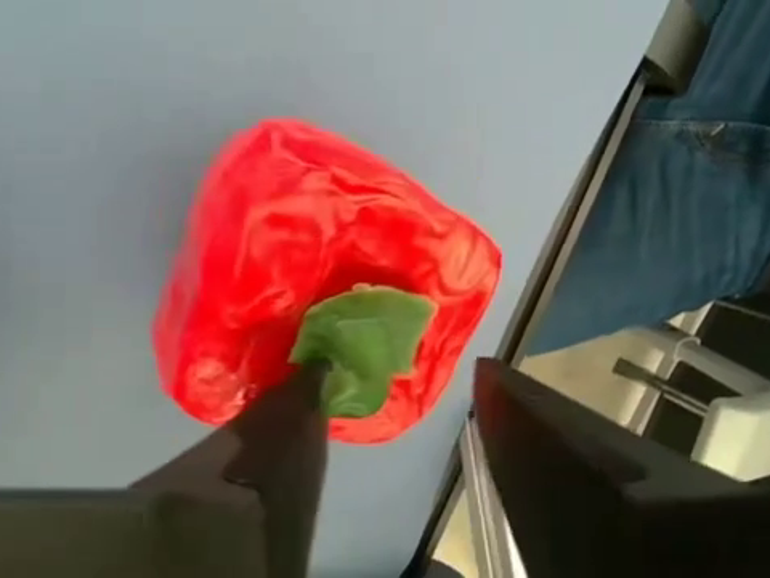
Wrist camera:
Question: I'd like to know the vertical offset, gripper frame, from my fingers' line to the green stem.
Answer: Up 1.3 centimetres

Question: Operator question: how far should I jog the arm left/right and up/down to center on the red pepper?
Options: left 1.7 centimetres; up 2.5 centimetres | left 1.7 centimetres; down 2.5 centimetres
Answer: left 1.7 centimetres; up 2.5 centimetres

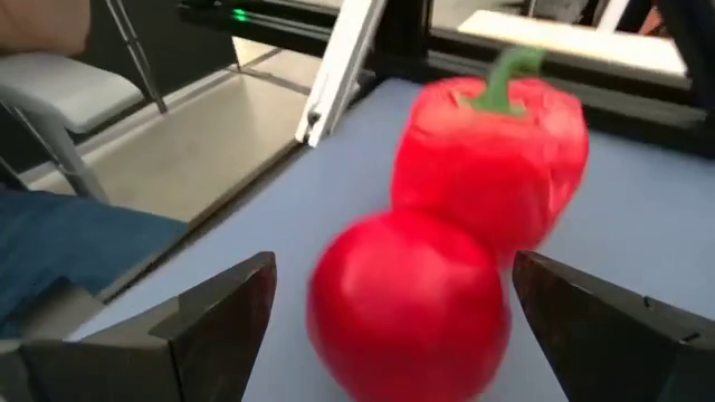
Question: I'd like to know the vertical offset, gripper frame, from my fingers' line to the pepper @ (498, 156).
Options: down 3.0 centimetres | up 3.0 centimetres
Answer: up 3.0 centimetres

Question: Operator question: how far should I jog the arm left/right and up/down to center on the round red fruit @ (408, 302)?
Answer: Right 0.2 centimetres; down 0.1 centimetres

